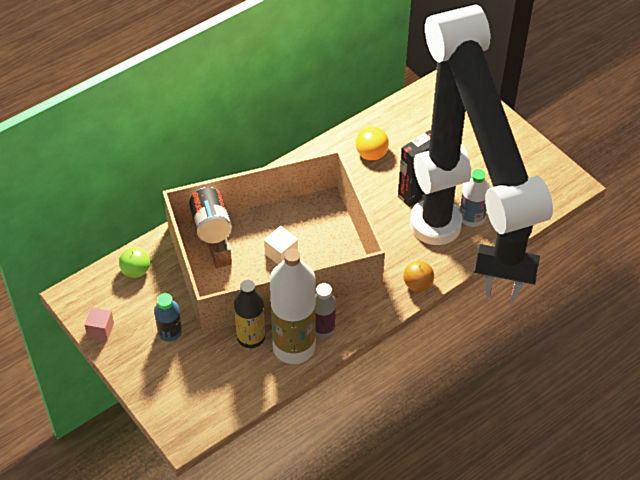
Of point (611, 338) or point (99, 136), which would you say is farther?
point (611, 338)

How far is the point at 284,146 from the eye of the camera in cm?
322.1

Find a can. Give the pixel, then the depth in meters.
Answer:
[210,215], 2.612 meters

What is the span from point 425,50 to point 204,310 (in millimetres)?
1926

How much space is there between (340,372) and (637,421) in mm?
843

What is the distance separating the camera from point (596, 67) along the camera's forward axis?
4.359 m

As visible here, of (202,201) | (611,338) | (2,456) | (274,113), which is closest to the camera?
(202,201)

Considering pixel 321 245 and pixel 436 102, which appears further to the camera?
pixel 321 245

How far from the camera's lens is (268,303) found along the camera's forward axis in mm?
2596

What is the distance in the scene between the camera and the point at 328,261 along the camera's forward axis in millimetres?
2718

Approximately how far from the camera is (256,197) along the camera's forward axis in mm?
2790

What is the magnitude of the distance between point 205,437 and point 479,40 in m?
0.929

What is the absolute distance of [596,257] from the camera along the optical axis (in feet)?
12.615

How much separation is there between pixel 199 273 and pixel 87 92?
0.451 metres

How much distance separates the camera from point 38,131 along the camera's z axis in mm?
2615

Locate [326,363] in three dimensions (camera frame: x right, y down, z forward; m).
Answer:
(0.013, 0.253, 2.560)

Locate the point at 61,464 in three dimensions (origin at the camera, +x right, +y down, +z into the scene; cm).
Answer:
(-70.3, 61.1, 340.0)

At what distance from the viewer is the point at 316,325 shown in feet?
8.432
